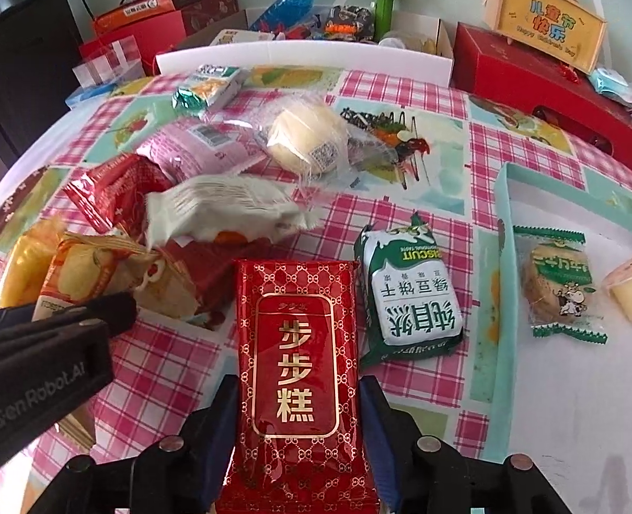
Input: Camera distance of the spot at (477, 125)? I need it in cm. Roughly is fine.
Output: 26 cm
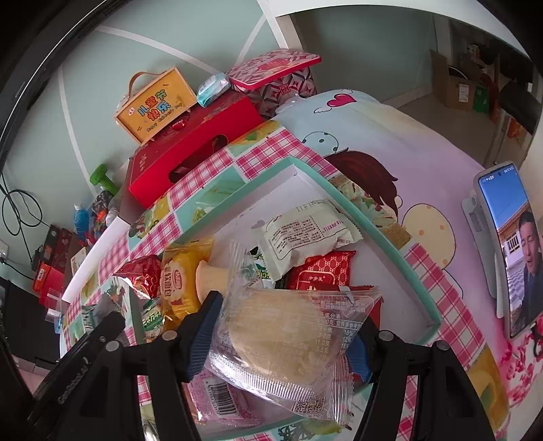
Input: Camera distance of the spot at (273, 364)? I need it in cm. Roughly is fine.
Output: 8 cm
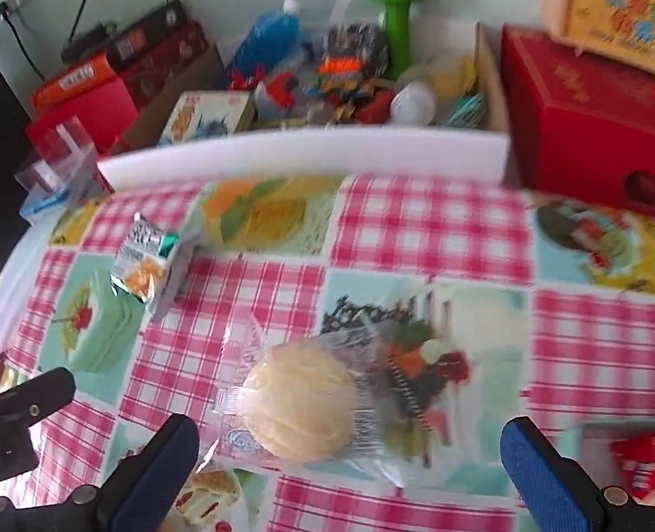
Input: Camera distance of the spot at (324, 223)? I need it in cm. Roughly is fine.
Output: 24 cm
